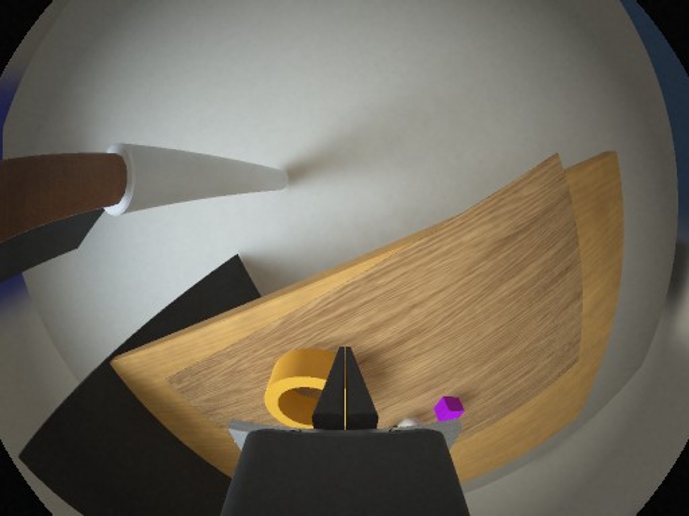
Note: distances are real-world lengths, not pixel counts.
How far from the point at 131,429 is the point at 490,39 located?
6.503 ft

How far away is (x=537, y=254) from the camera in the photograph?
0.234 metres

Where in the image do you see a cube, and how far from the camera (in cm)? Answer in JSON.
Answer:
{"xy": [448, 409], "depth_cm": 27.2}

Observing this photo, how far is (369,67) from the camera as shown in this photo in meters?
0.822

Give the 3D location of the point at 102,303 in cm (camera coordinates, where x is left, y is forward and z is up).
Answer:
(185.6, 117.4, -34.6)

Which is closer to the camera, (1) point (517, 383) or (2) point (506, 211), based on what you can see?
(2) point (506, 211)

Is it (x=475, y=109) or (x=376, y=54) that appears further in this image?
(x=475, y=109)

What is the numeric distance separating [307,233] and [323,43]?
89.3cm

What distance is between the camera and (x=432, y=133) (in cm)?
91.0

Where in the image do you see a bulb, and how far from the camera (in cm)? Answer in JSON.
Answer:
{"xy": [408, 421], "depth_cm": 29.1}

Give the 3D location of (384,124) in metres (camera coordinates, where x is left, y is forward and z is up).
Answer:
(-0.167, 0.902, 0.562)

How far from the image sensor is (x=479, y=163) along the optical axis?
37.05 inches

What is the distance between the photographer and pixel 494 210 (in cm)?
22.0

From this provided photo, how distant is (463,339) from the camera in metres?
0.266

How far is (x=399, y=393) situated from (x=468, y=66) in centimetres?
132.2

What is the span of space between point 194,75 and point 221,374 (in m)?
1.317

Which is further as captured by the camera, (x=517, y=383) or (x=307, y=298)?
(x=517, y=383)

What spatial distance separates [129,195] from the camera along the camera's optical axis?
19.2 cm

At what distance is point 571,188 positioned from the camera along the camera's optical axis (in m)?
0.210
